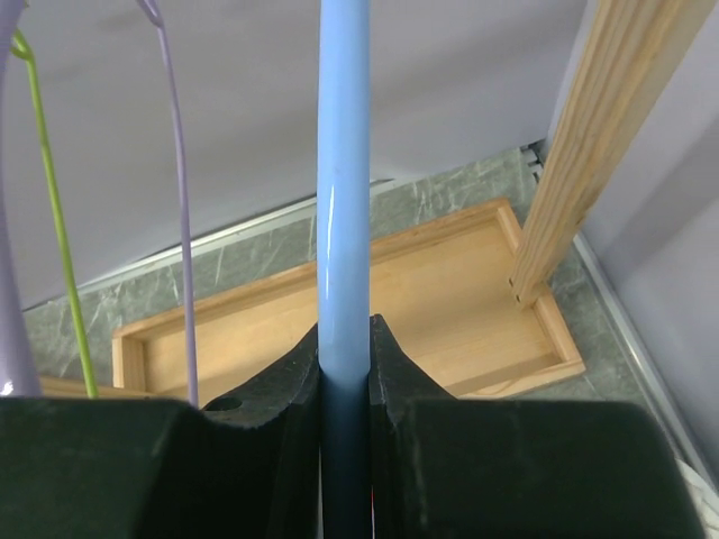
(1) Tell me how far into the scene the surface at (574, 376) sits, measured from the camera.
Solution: ~50.1 cm
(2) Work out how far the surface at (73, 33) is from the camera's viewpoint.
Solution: ~37.3 cm
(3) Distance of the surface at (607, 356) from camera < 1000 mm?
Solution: Yep
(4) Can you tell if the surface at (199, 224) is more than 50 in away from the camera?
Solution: Nope
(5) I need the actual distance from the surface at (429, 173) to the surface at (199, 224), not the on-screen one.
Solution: ~35.9 cm
